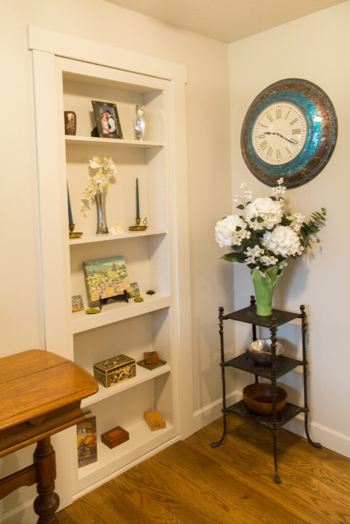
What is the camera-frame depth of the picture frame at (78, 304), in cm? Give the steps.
Edge pixels: (77, 295), (77, 311)
Real size parallel to the image plane ≈ 8.8 cm
Size in the image = 311 - 295 = 16 px
Focal length ≈ 420 px
Depth = focal length * real size / size in the image = 420 * 8.8 / 16 = 231.0 cm
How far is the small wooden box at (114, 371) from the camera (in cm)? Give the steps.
Edge pixels: (94, 378), (135, 362)
Real size parallel to the image plane ≈ 24.3 cm
Size in the image = sqrt((135 - 94)^2 + (378 - 362)^2) = 44 px
Depth = focal length * real size / size in the image = 420 * 24.3 / 44 = 232.0 cm
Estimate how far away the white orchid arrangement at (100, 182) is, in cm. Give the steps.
Edge pixels: (95, 156), (84, 214)
Real size parallel to the image plane ≈ 30.8 cm
Size in the image = sqrt((95 - 84)^2 + (214 - 156)^2) = 59 px
Depth = focal length * real size / size in the image = 420 * 30.8 / 59 = 219.3 cm
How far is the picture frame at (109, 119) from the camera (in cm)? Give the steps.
Edge pixels: (104, 102), (109, 138)
Real size parallel to the image plane ≈ 18.9 cm
Size in the image = sqrt((109 - 104)^2 + (138 - 102)^2) = 36 px
Depth = focal length * real size / size in the image = 420 * 18.9 / 36 = 220.5 cm
